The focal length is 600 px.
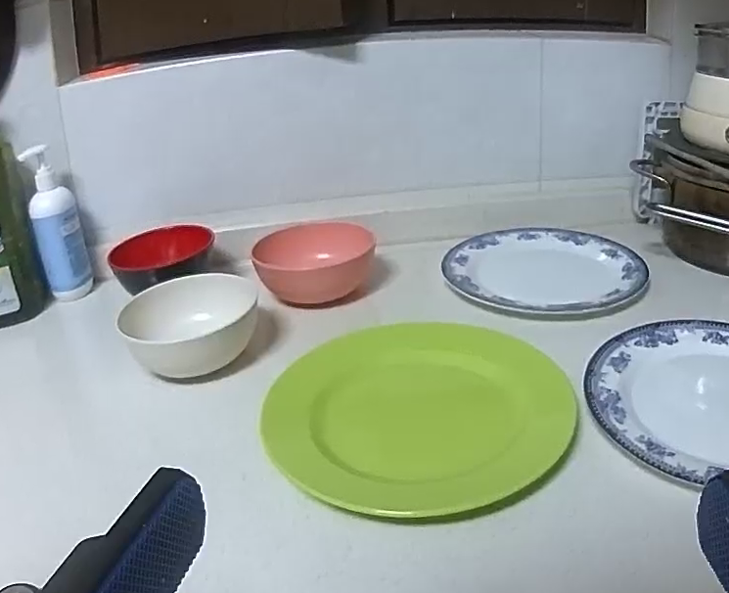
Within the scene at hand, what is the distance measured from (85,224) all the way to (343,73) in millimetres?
359

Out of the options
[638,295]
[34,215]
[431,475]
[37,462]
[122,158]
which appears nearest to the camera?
[431,475]

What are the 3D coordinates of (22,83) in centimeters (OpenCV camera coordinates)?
(-41.2, -24.5, 59.9)

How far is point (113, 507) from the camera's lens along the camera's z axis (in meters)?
0.351

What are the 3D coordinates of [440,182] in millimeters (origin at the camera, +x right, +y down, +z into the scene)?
(89, -135, 699)

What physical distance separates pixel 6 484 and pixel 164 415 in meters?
0.139

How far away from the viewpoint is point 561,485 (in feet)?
1.103

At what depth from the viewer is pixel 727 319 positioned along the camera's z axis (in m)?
0.483

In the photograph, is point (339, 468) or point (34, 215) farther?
point (34, 215)

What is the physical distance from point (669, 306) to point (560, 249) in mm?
164

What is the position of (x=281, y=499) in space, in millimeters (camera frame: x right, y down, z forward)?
(-53, 123, 352)

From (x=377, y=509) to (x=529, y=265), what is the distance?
37.9cm

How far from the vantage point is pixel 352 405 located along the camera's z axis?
42.5cm

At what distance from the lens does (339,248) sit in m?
0.631

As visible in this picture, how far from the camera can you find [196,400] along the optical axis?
455 mm

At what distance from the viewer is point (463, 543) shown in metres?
0.307

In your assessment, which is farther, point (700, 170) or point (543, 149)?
point (543, 149)

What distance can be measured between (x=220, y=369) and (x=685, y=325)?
39.5 cm

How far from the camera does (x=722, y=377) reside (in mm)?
405

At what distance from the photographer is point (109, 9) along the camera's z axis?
62.6 cm

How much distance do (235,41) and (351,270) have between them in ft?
1.003

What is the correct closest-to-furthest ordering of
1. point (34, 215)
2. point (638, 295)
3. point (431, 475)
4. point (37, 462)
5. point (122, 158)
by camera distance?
point (431, 475), point (37, 462), point (638, 295), point (34, 215), point (122, 158)

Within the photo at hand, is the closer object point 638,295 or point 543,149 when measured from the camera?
point 638,295
